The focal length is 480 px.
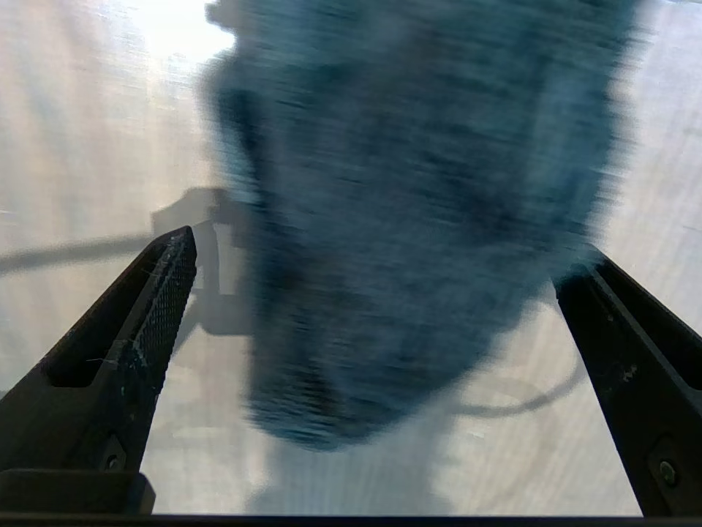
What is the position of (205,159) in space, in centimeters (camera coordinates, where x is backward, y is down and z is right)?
(-13.1, -2.9, -4.0)

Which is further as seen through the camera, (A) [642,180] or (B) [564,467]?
(B) [564,467]

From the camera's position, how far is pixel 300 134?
4.46 inches

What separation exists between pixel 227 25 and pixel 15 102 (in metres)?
0.059

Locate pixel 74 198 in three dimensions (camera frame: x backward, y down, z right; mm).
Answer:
(-134, -19, -80)

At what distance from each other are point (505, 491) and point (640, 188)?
0.472ft

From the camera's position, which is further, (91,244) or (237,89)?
(91,244)

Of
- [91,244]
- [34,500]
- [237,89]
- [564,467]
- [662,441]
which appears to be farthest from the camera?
[564,467]

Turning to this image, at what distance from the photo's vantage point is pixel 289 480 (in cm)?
20.2

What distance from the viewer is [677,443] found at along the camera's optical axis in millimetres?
82

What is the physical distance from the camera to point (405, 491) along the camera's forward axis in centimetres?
21.1

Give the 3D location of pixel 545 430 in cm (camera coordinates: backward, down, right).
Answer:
(-19.7, 6.8, 7.9)

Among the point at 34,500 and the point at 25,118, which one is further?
the point at 25,118

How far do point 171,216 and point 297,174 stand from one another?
0.155 ft

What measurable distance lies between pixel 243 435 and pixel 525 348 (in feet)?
0.369

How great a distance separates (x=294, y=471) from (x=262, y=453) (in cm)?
1.7

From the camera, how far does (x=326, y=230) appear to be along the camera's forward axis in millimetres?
117

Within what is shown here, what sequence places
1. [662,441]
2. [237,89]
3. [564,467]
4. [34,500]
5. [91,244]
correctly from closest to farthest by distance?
1. [34,500]
2. [662,441]
3. [237,89]
4. [91,244]
5. [564,467]

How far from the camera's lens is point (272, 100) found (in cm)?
11.4

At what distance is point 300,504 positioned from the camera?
8.32 inches

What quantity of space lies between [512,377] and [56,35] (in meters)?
0.177

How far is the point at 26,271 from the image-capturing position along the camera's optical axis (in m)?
0.144

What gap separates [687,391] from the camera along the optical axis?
0.081 metres
